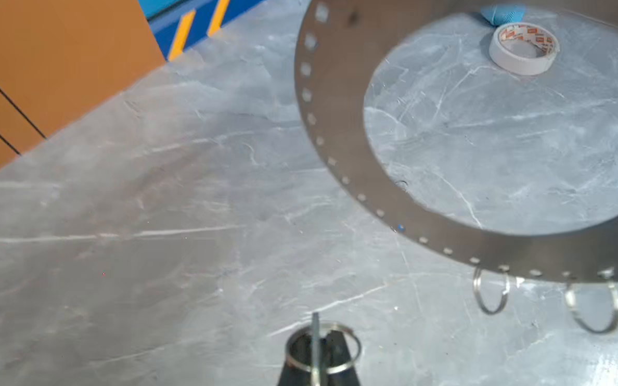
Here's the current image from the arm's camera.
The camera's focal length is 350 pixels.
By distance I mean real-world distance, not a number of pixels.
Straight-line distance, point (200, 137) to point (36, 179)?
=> 21.4cm.
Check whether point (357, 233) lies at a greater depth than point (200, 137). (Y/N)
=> N.
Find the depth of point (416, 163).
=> 43.6cm.
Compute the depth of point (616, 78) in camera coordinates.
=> 48.2cm.
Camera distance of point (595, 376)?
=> 31.2cm.
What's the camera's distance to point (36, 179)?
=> 47.1cm.
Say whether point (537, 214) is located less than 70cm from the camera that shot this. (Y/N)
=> Y.
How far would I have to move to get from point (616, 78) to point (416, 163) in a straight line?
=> 33.8cm.
